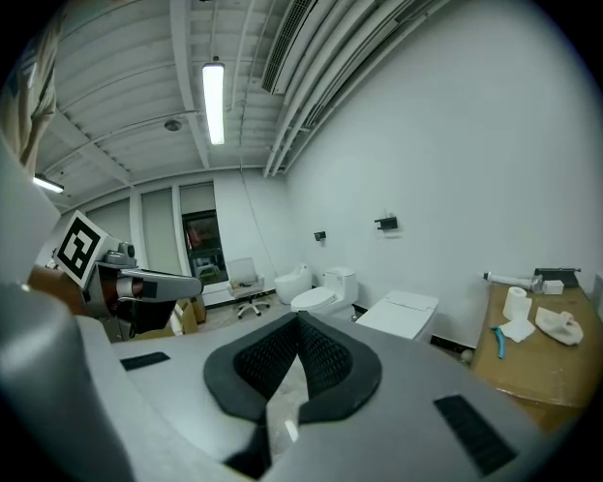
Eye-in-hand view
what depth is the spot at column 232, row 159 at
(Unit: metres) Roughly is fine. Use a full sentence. Measured from the camera, the spot at column 232, row 159 is 2.49 metres away.
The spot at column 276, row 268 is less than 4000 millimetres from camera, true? yes
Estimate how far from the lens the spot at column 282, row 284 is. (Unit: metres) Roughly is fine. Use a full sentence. The distance from the camera to the spot at column 282, row 284 is 2.24 metres.
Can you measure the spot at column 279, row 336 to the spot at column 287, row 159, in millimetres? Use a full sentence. The actual distance between the spot at column 279, row 336 and the spot at column 287, row 159 is close to 3233 millimetres.
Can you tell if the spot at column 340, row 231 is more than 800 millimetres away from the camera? yes
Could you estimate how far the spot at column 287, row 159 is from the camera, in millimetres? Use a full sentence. Relative to the camera, the spot at column 287, row 159 sits at a depth of 2790 millimetres.
